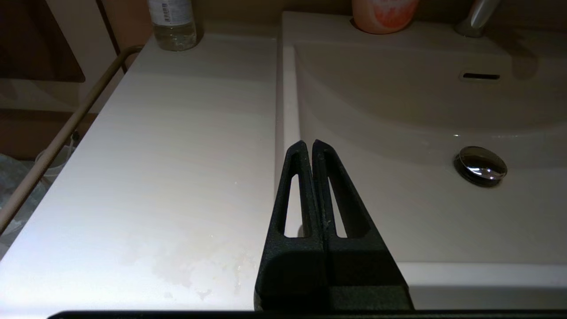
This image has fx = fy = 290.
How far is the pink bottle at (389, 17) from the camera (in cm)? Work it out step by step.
Real size ≈ 9.1 cm
Endpoints: (353, 17), (412, 17)
Apparent size = 412 − 353 = 59 px
Distance from the camera = focal length × real size ÷ apparent size = 290 × 9.1 ÷ 59 = 44.7 cm
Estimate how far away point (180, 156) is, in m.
0.32
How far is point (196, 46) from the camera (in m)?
0.49
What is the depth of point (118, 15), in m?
0.50
